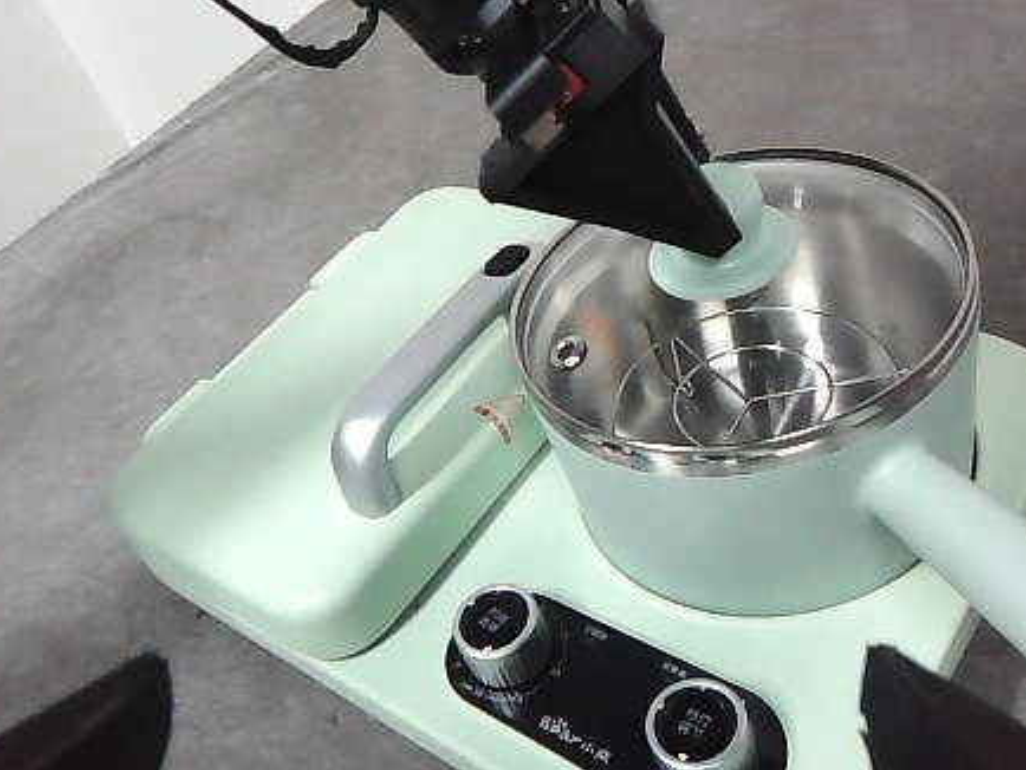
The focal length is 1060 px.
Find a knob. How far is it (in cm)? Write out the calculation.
Position in the image: (504, 638)
Opposite edges: (480, 591), (525, 680)
Span in pixels = √((525 - 480)² + (680 - 591)²) = 100 px
Real span ≈ 3.7 cm
Depth = focal length × real span / span in pixels = 1060 × 3.7 / 100 = 39.2 cm
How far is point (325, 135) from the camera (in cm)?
86.9
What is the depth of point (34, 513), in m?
0.641
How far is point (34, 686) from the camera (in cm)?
54.3
